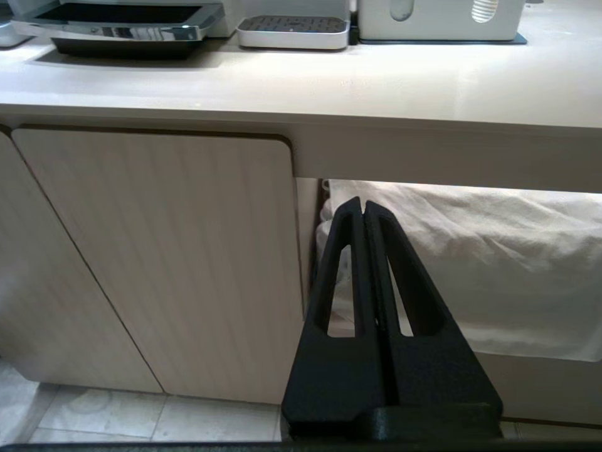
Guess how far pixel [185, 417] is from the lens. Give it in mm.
roughly 1169 millimeters
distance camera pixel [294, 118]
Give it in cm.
roughly 53.7 centimeters
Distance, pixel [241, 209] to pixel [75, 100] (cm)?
roughly 27.2 centimeters
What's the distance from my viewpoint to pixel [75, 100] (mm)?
roughly 586 millimeters
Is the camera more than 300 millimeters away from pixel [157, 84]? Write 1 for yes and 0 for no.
1
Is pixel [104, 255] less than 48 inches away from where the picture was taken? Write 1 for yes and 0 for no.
1
